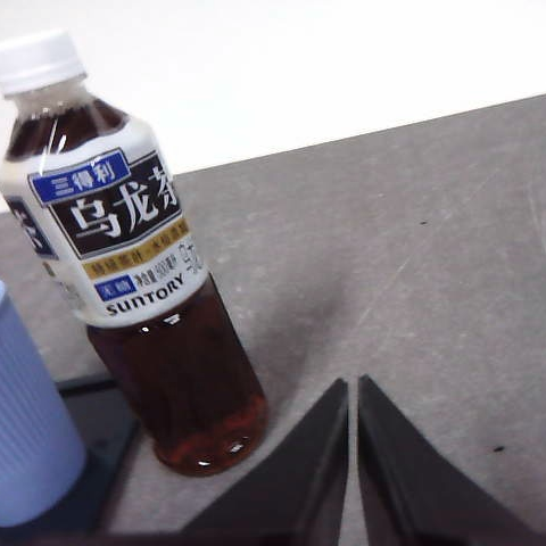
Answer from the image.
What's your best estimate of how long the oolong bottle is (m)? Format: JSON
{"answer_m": 0.210}
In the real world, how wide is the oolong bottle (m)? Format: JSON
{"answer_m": 0.055}
